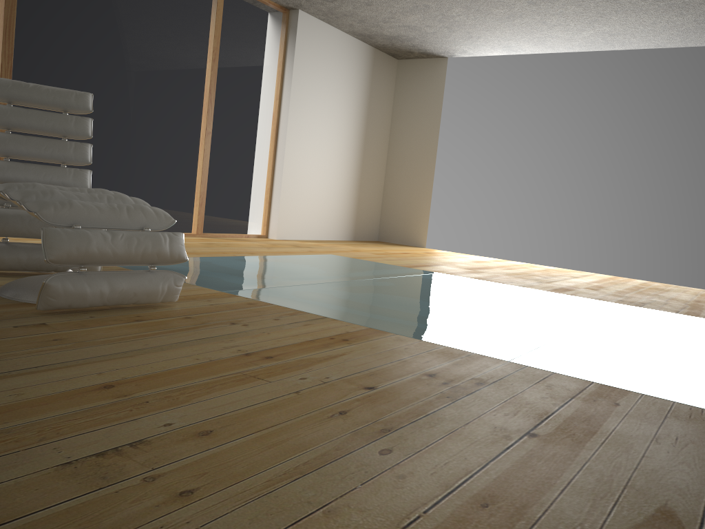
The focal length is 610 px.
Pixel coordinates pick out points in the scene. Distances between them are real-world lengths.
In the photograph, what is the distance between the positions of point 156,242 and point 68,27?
3.07 meters

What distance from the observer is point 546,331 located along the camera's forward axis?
2.83 m

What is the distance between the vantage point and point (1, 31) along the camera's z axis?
4.19 m

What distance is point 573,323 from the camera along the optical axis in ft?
10.4

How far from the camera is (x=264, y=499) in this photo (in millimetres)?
1007

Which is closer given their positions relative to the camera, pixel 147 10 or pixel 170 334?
pixel 170 334

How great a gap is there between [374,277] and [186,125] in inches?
101

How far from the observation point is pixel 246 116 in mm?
6215

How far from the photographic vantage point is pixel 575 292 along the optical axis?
4630 mm

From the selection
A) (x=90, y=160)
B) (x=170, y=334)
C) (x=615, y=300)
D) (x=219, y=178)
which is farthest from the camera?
(x=219, y=178)

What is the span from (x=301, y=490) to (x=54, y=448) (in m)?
0.46

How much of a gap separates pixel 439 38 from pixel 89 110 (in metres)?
4.51

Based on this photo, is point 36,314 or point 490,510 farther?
point 36,314

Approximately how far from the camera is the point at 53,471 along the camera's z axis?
102 cm

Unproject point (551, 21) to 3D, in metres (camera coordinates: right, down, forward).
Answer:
(1.94, -2.19, 5.96)

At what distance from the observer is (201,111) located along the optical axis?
18.8 feet

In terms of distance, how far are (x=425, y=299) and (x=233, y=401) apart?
2.10 m

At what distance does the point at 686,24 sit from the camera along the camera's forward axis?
5.62m

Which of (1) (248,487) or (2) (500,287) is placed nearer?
(1) (248,487)

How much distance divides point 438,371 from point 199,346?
0.75 m

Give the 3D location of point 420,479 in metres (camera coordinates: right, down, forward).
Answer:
(0.13, 0.44, 1.14)

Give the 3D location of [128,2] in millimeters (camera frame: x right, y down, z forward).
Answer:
(-1820, -1978, 4955)

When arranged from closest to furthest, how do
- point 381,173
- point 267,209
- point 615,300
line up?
point 615,300, point 267,209, point 381,173
